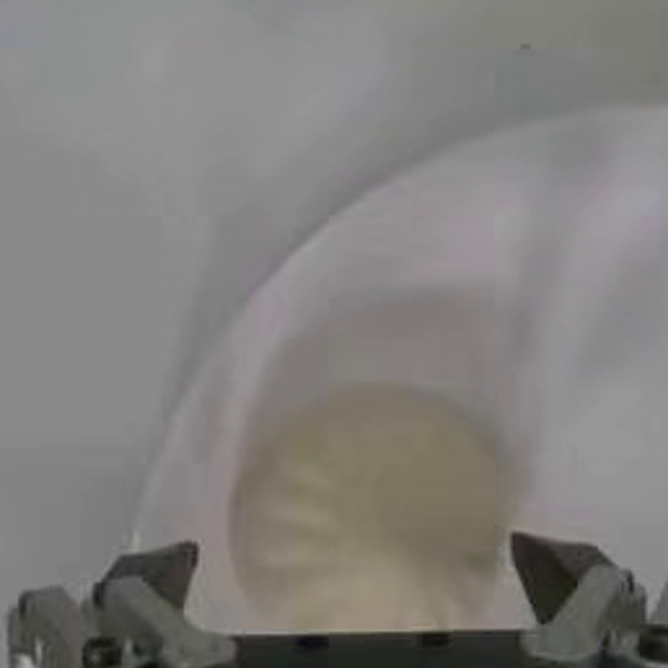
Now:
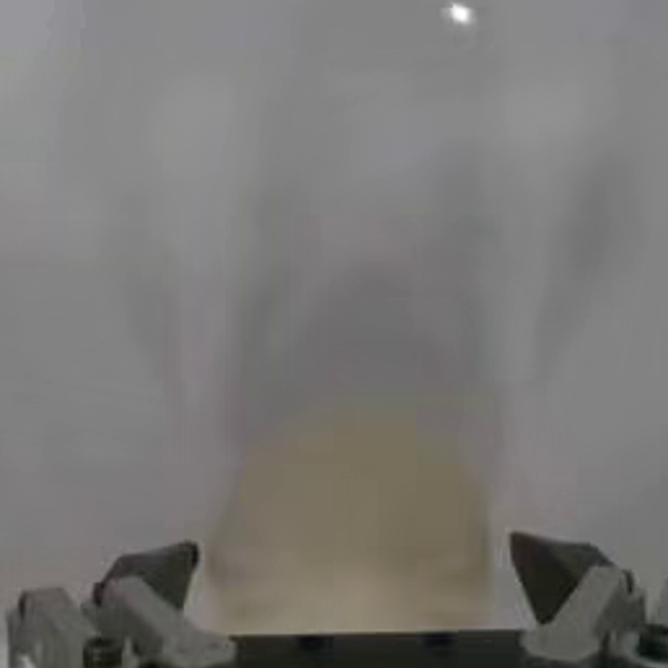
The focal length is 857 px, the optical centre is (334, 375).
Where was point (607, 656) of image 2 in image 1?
on the gripper
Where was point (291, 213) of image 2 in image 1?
hidden
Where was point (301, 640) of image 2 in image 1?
on the gripper
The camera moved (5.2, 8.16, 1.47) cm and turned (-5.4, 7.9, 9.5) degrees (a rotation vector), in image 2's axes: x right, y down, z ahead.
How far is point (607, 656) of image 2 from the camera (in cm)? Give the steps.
Match in image 1: it moves with the camera, so can't triangulate
Estimated depth ~ 16.2 cm
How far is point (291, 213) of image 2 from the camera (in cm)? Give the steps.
Match in image 1: hidden, so can't triangulate
Estimated depth ~ 26.3 cm
